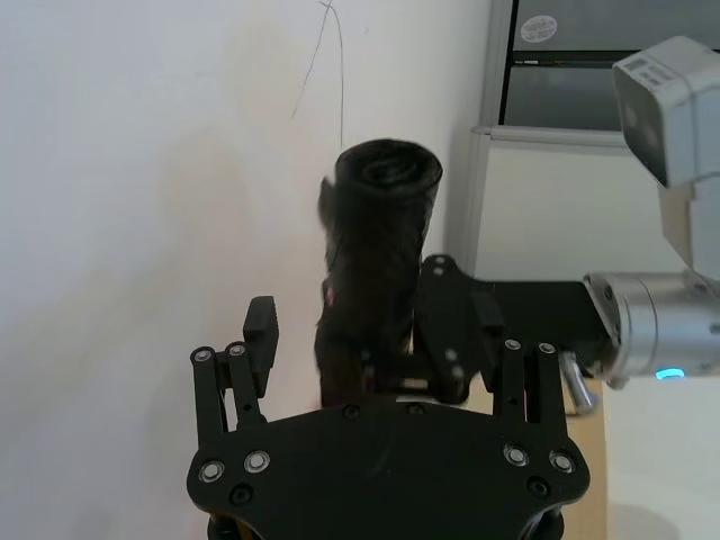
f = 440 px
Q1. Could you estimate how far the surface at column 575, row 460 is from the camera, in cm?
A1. 11.6 centimeters

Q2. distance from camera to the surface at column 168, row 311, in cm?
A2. 24.9 centimeters

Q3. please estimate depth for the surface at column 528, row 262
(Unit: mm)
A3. 957 millimeters

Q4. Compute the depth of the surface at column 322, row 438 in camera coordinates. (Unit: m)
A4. 0.120 meters

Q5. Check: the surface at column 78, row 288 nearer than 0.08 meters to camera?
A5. No

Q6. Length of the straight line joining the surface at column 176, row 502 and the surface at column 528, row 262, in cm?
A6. 84.8 centimeters

